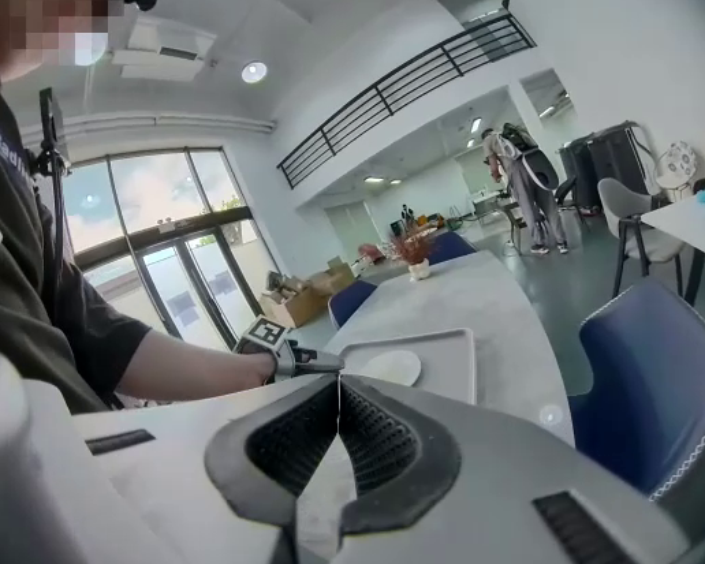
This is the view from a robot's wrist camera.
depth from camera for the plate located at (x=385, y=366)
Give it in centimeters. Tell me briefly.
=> The plate located at (x=385, y=366) sits 48.6 cm from the camera.
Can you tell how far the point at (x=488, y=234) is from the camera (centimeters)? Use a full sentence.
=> From the lens, the point at (x=488, y=234) is about 392.5 cm away.
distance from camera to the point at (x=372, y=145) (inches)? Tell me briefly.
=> The depth of the point at (x=372, y=145) is 140.7 in.
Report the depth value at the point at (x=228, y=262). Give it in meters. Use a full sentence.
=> The point at (x=228, y=262) appears at a camera distance of 3.562 m.
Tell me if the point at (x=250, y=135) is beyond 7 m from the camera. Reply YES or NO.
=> NO.
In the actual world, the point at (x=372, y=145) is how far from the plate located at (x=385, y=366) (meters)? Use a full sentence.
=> Measured in 3D, the distance from the point at (x=372, y=145) to the plate located at (x=385, y=366) is 4.223 m.
